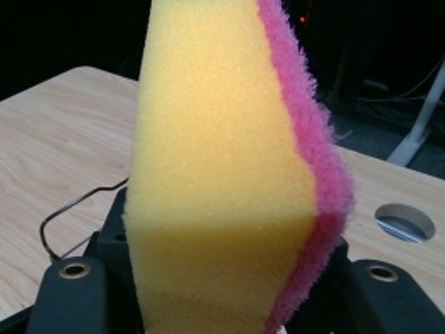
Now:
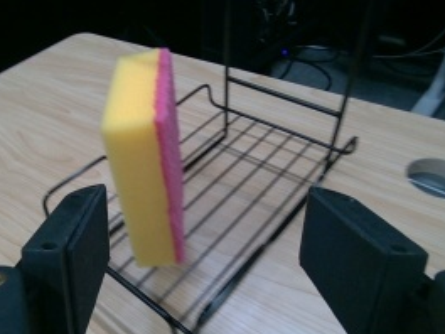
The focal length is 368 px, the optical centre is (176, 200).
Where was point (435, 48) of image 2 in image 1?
[415, 95]
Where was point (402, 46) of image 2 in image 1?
[385, 91]
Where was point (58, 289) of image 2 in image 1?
on the gripper
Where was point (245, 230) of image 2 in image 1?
hidden
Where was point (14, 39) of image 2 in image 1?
[16, 64]
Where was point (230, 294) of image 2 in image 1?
hidden
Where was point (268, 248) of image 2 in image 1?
hidden
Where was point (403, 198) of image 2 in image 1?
[371, 239]
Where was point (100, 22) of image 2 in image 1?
[100, 52]
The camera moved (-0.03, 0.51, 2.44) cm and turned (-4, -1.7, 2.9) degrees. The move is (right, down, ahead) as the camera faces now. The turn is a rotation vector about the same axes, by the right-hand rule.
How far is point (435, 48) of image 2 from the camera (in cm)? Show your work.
Match in image 1: (415, 95)
Lens distortion: small
Without the rotation = (415, 95) rotated by (4, 1.7, -2.9) degrees = (430, 51)
Shift in x = 430 - 435 = -5 px, too small to triangulate
Depth ~ 156.3 cm
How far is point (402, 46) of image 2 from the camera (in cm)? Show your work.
Match in image 1: (385, 91)
Lens distortion: small
Without the rotation = (385, 91) rotated by (4, 1.7, -2.9) degrees = (398, 49)
Shift in x = 398 - 402 = -4 px, too small to triangulate
Depth ~ 169.8 cm
